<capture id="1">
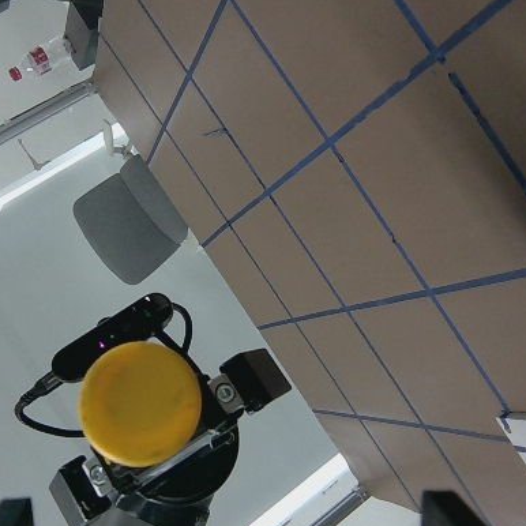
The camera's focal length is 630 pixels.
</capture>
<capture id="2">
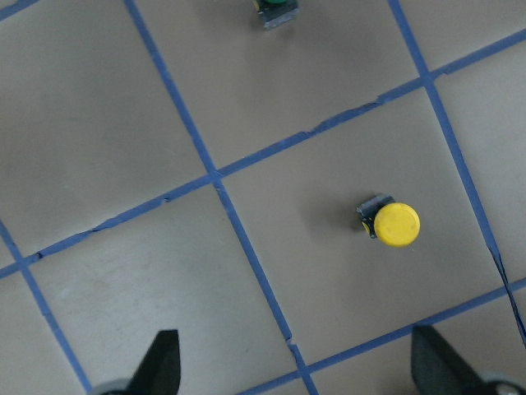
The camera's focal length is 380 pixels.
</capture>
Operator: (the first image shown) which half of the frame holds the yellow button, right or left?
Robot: left
